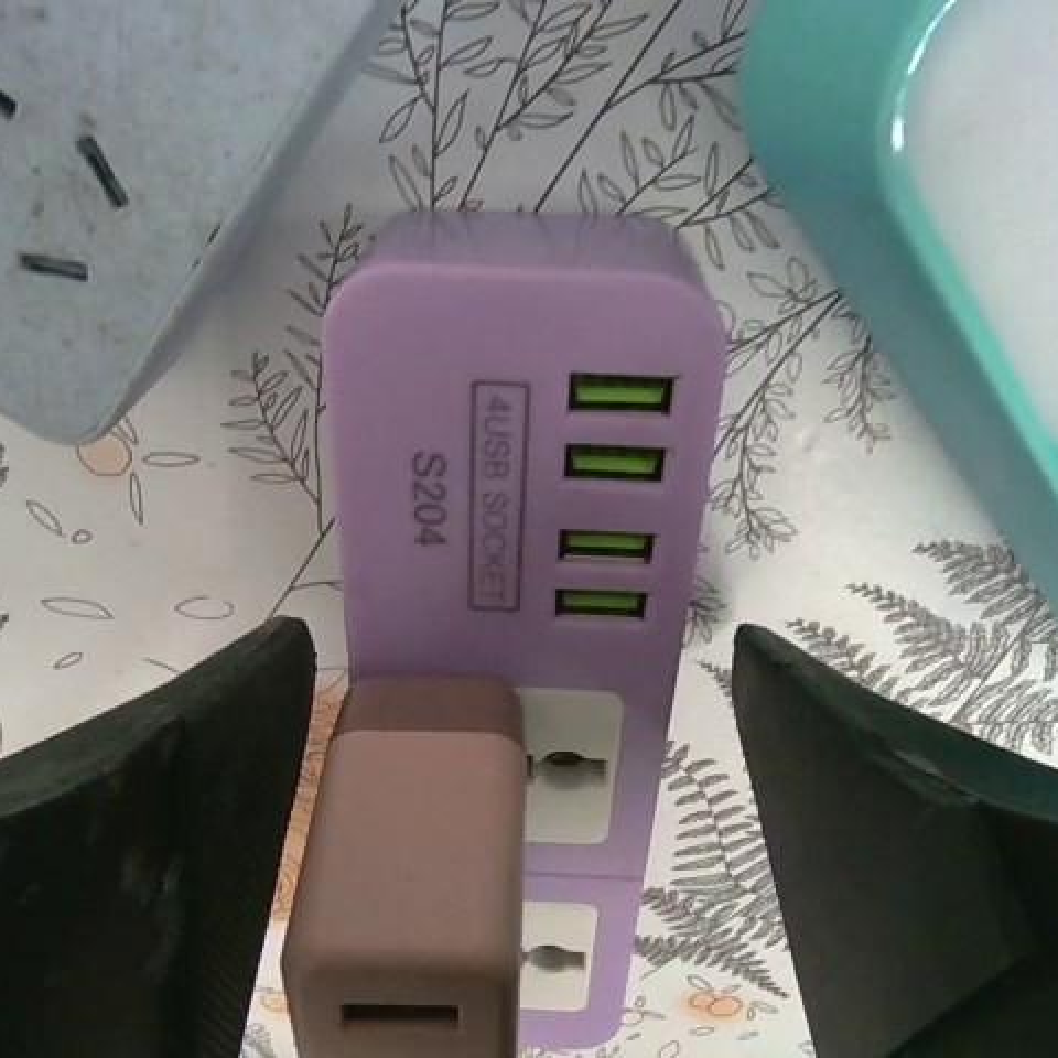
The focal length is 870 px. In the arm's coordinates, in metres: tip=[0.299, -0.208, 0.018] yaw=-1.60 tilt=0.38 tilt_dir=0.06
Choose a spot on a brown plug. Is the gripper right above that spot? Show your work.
Brown plug: pixel (402, 880)
Going straight down, the gripper lands at: (519, 639)
Offset right in the image ≈ -0.011 m
Offset up in the image ≈ 0.005 m, ignoring height (the point only appears below the landing spot because of the viewpoint)
Image right, in the arm's axes = (cos(yaw), sin(yaw)) = (cos(-1.60), sin(-1.60)) = (-0.029, -1.000)
Image up, in the arm's axes = (-sin(yaw), cos(yaw)) = (1.000, -0.029)
Move = offset right · image right + offset up · image up = -0.011 · (-0.029, -1.000) + 0.005 · (1.000, -0.029) = (0.005, 0.011) m
Goal = tip + move = (0.299, -0.208) + (0.005, 0.011) = (0.304, -0.197) m
Length of the move = √(0.005² + 0.011²) = 0.012 m
Lined up (within 0.02 m)? 0.012 < 0.02, so yes
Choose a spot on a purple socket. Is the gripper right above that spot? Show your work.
Purple socket: pixel (521, 441)
Going straight down, the gripper lands at: (519, 639)
Offset right in the image ≈ 0.002 m
Offset up in the image ≈ 0.045 m
Image right, in the arm's axes = (cos(yaw), sin(yaw)) = (cos(-1.60), sin(-1.60)) = (-0.029, -1.000)
Image up, in the arm's axes = (-sin(yaw), cos(yaw)) = (1.000, -0.029)
Move = offset right · image right + offset up · image up = 0.002 · (-0.029, -1.000) + 0.045 · (1.000, -0.029) = (0.045, -0.003) m
Goal = tip + move = (0.299, -0.208) + (0.045, -0.003) = (0.344, -0.211) m
Length of the move = √(0.045² + (-0.003)²) = 0.045 m
Lined up (within 0.02 m)? 0.045 ≥ 0.02, so no
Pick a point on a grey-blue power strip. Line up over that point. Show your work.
Grey-blue power strip: pixel (36, 201)
Going straight down, the gripper lands at: (519, 639)
Offset right in the image ≈ -0.054 m
Offset up in the image ≈ 0.074 m
Image right, in the arm's axes = (cos(yaw), sin(yaw)) = (cos(-1.60), sin(-1.60)) = (-0.029, -1.000)
Image up, in the arm's axes = (-sin(yaw), cos(yaw)) = (1.000, -0.029)
Move = offset right · image right + offset up · image up = -0.054 · (-0.029, -1.000) + 0.074 · (1.000, -0.029) = (0.076, 0.052) m
Goal = tip + move = (0.299, -0.208) + (0.076, 0.052) = (0.375, -0.156) m
Length of the move = √(0.076² + 0.052²) = 0.092 m
Lined up before the move (within 0.02 m)? 0.092 ≥ 0.02, so no
